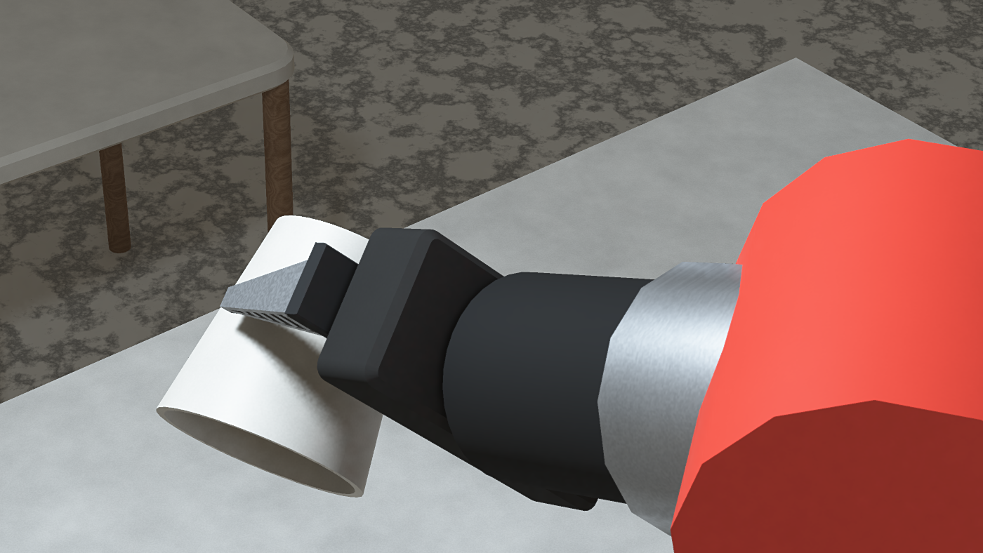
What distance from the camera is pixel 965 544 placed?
1.386ft

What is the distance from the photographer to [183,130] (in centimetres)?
266.1

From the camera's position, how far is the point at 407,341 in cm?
55.6

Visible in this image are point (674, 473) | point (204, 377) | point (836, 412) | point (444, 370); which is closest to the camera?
point (836, 412)

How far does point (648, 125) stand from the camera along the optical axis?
1435mm

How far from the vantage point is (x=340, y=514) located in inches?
42.73

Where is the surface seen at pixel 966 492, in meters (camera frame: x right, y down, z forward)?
(0.103, 0.047, 0.414)

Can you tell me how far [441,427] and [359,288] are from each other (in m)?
0.05

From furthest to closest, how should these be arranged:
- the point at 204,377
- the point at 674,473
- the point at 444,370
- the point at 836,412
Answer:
the point at 204,377, the point at 444,370, the point at 674,473, the point at 836,412

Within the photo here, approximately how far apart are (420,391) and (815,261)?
0.15 meters

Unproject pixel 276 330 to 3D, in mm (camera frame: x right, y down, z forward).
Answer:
(-72, 18, 638)

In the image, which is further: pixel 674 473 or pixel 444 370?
pixel 444 370

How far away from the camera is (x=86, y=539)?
3.486 feet

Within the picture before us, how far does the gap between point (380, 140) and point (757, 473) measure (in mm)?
2258

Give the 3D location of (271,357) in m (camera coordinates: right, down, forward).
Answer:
(-0.073, 0.027, 0.634)

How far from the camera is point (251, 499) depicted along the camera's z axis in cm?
109.3

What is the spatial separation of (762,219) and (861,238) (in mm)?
48

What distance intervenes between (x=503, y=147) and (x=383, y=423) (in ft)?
5.03

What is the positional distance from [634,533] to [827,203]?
0.62 meters

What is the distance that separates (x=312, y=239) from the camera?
653 mm

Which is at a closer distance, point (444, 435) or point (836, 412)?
point (836, 412)

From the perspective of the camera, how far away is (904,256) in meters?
0.45
